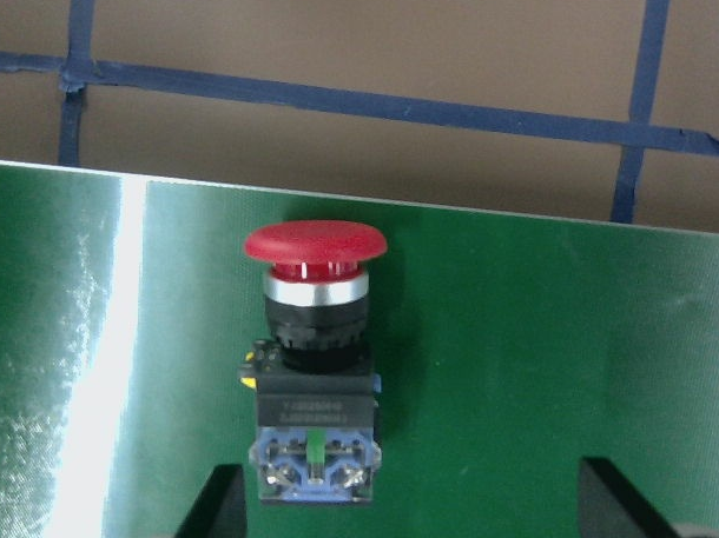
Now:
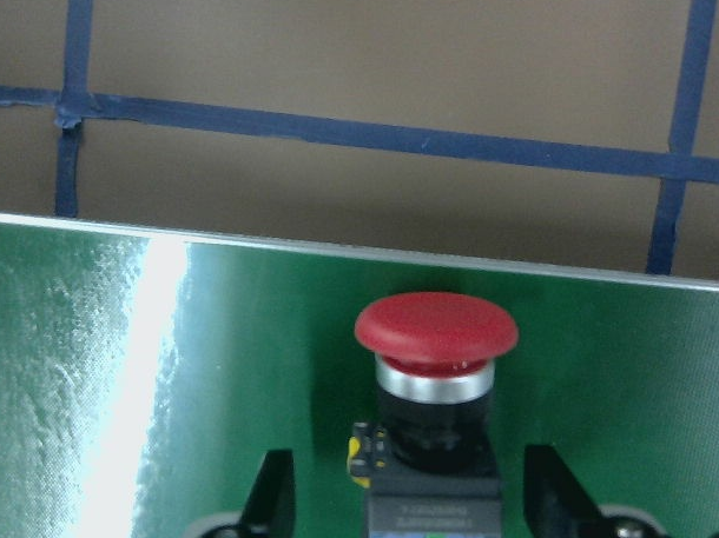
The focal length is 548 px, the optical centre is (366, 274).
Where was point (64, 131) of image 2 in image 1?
[67, 95]
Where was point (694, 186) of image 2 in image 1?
[652, 153]
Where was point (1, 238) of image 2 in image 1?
[18, 179]
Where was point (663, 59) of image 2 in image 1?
[623, 37]
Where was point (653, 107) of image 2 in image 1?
[615, 81]
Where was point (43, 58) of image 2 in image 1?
[48, 26]
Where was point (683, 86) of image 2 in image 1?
[641, 62]
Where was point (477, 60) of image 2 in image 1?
[456, 35]
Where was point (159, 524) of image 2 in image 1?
[162, 447]
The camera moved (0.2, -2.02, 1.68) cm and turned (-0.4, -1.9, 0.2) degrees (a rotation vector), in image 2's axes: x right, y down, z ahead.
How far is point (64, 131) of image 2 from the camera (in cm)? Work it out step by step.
Match in image 1: (67, 95)
Lens distortion: small
Corrected for the turn = (67, 95) rotated by (0.4, 1.9, -0.2) degrees = (89, 95)
Parallax in y = 95 − 131 = -36 px
Pixels from centre = 95 − 274 = -179 px
Depth = (focal length × move down − pixels from centre × move ahead) ÷ parallax = (548 × (-2.02) − (-179) × 1.68) ÷ (-36) = (-1106.96 − (-300.72)) ÷ (-36) = -806.24 ÷ (-36) = 22.4 cm
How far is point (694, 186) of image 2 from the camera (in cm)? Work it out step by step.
Match in image 1: (652, 153)
Lens distortion: small
Corrected for the turn = (652, 153) rotated by (0.4, 1.9, -0.2) degrees = (676, 146)
Parallax in y = 146 − 186 = -40 px
Pixels from centre = 146 − 274 = -128 px
Depth = (focal length × move down − pixels from centre × move ahead) ÷ parallax = (548 × (-2.02) − (-128) × 1.68) ÷ (-40) = (-1106.96 − (-215.04)) ÷ (-40) = -891.92 ÷ (-40) = 22.3 cm
